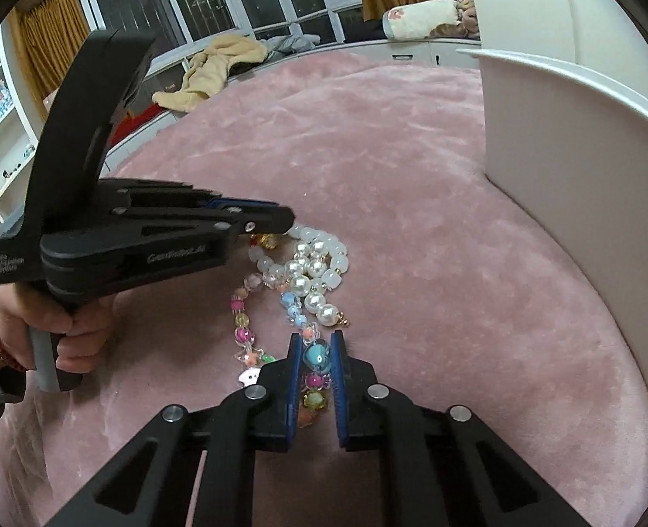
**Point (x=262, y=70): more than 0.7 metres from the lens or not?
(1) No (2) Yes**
2

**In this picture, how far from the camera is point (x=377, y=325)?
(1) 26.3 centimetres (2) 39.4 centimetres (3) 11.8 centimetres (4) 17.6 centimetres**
3

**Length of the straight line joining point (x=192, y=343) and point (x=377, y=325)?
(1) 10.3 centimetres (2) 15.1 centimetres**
1

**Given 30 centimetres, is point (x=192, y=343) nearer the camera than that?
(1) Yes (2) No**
1

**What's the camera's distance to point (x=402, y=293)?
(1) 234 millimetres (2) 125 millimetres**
2

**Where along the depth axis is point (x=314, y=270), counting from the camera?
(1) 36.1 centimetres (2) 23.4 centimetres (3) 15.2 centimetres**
3

